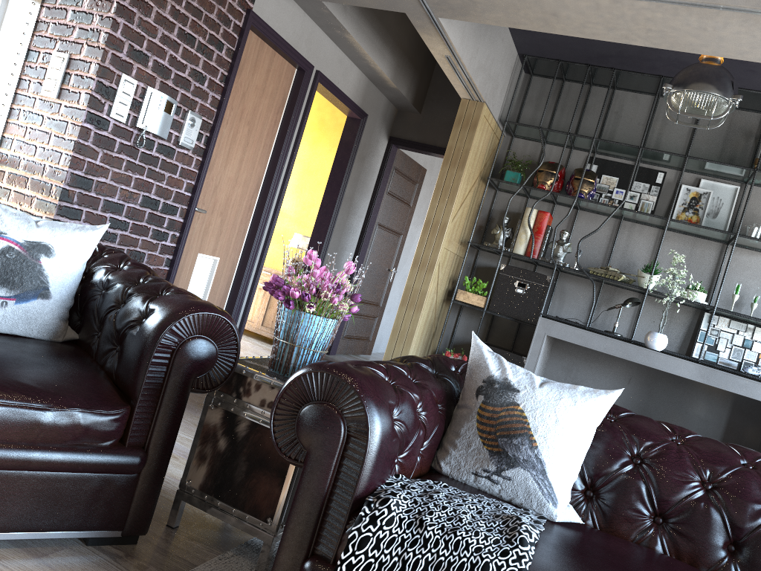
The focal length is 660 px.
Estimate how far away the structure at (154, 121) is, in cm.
407.7
